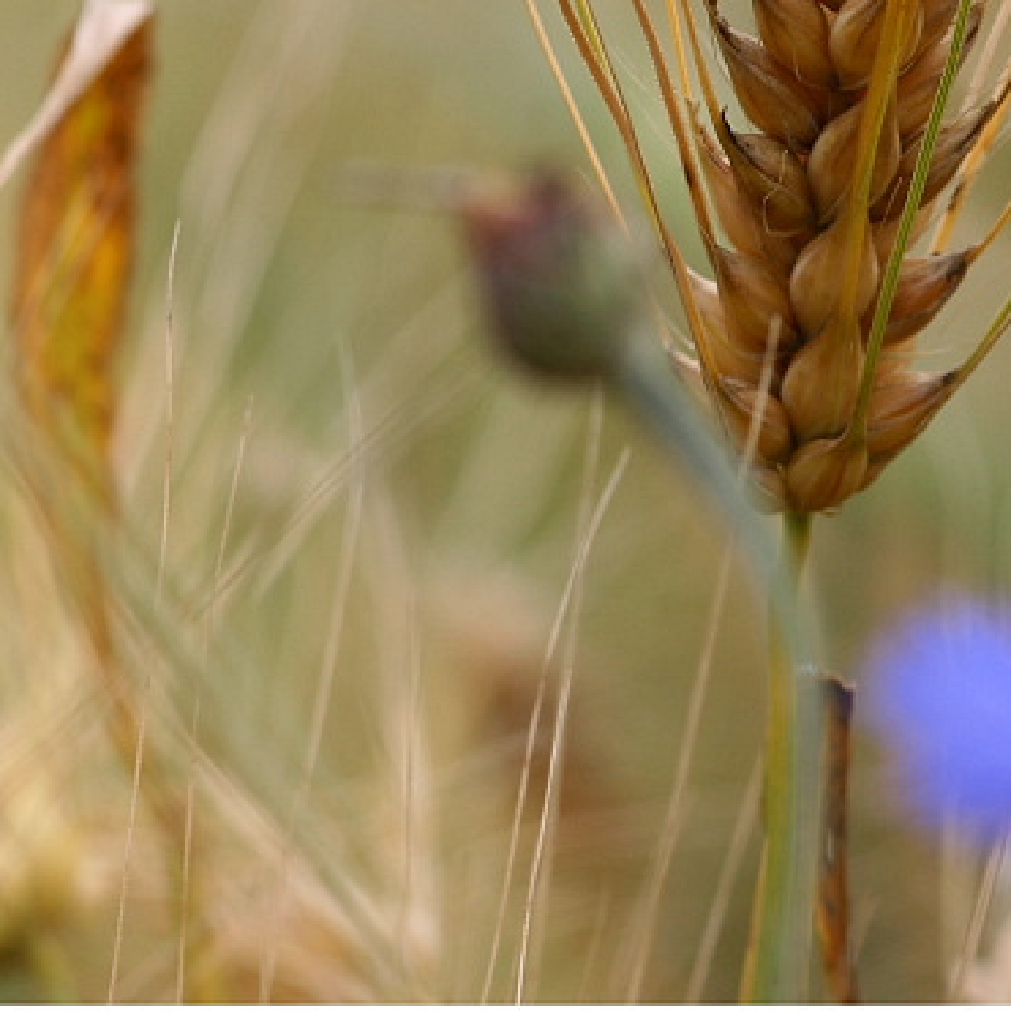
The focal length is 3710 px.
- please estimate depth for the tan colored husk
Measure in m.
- 0.237 metres.
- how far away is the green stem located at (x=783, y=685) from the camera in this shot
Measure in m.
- 0.246 metres.
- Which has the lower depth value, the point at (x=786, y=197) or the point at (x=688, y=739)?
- The point at (x=786, y=197).
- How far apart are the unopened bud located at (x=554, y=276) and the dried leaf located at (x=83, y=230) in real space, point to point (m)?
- 0.044 metres.
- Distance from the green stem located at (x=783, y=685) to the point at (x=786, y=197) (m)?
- 0.033 metres.
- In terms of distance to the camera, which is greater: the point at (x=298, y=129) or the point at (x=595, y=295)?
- The point at (x=298, y=129).
